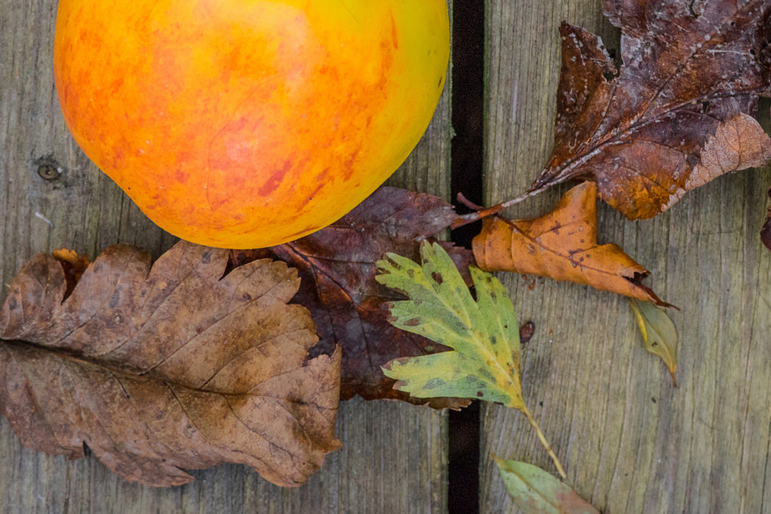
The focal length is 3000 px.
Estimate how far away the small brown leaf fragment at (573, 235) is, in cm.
62.1
